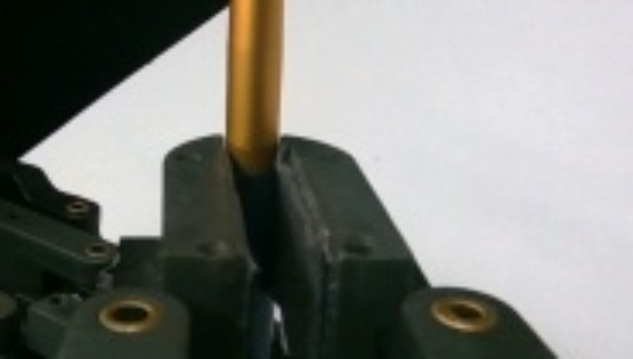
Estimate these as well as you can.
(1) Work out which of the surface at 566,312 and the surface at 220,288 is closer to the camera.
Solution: The surface at 220,288
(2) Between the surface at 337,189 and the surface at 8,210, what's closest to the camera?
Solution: The surface at 337,189
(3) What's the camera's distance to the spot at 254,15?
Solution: 8.2 centimetres
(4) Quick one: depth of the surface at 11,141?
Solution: 111.5 centimetres
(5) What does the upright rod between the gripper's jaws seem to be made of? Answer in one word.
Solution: Metal
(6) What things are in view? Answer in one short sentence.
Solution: A dark gripper and a gold-coloured rod are in view against a pale surface, with a black area in the corner.
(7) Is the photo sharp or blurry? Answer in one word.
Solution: Blurry
